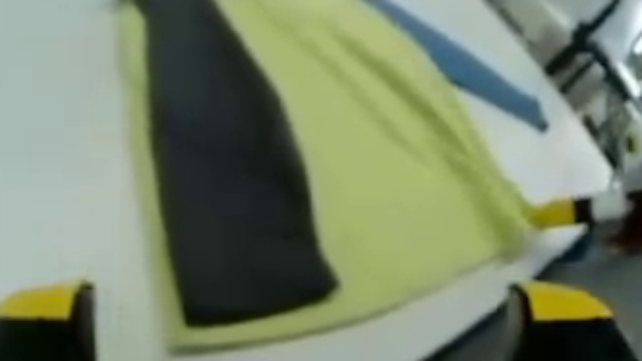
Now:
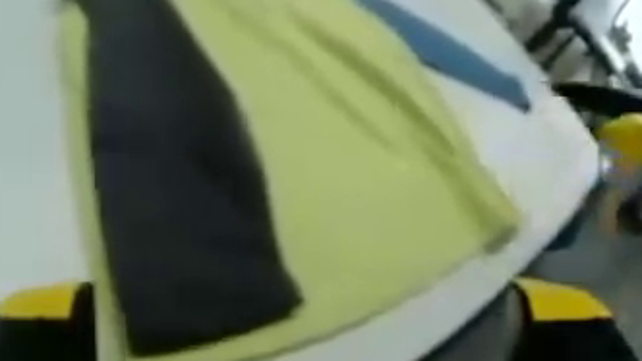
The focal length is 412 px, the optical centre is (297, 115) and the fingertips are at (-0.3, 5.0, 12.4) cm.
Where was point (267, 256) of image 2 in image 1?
[307, 246]
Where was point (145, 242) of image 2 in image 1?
[201, 226]
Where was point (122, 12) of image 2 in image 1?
[176, 15]
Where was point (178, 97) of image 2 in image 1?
[229, 98]
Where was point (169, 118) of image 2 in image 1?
[220, 117]
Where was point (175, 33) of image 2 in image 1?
[224, 38]
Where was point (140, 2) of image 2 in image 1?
[191, 7]
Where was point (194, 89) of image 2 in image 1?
[243, 91]
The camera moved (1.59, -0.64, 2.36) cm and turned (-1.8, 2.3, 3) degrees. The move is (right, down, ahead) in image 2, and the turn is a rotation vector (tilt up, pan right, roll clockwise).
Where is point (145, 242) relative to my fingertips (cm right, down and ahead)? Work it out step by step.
Match in image 1: (201, 226)
Lens distortion: too large to triangulate
Depth by eye ≈ 17.2 cm
Right of the camera ≈ -6.9 cm
Down from the camera ≈ 5.8 cm
From the fingertips = (right, down, depth) − fingertips = (-6.9, 5.8, 17.2) − (-0.3, 5.0, 12.4) = (-6.6, 0.8, 4.8) cm
Between the fingers? no
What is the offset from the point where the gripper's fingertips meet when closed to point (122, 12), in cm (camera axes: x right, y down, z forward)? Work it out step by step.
Match in image 1: (176, 15)
Lens distortion: too large to triangulate
Depth by eye ≈ 25.4 cm
Right of the camera ≈ -11.8 cm
Down from the camera ≈ -6.9 cm
From the fingertips = (right, down, depth) − fingertips = (-11.8, -6.9, 25.4) − (-0.3, 5.0, 12.4) = (-11.5, -11.9, 13.0) cm
Between the fingers? no
